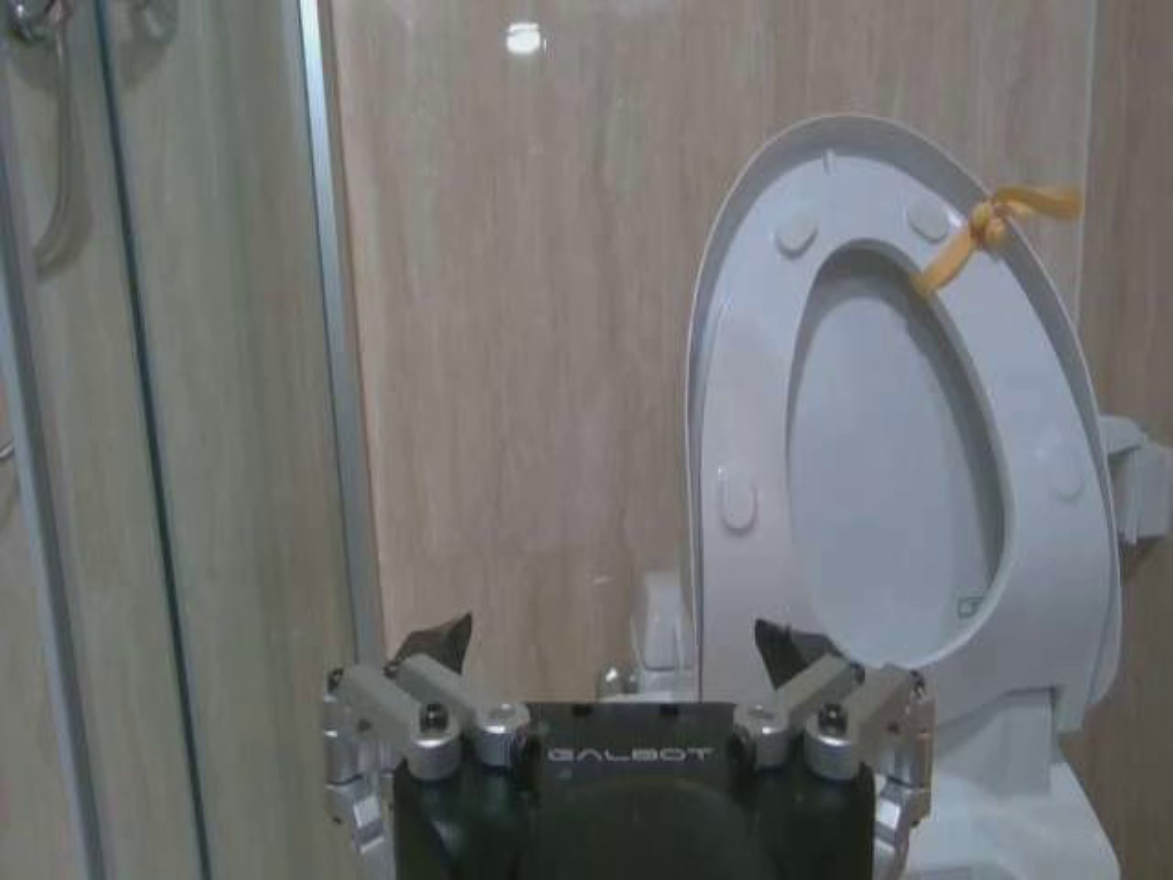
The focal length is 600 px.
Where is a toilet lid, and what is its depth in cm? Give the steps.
Location: (898, 472)
Opposite edges: (687, 432), (1096, 415)
Span in the image = √((1096 − 687)² + (432 − 415)²) = 409 px
Real span ≈ 37.0 cm
Distance from the camera = focal length × real span / span in the image = 600 × 37.0 / 409 = 54.3 cm
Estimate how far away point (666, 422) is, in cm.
87.2
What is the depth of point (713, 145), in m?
0.82
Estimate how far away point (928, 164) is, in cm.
58.1
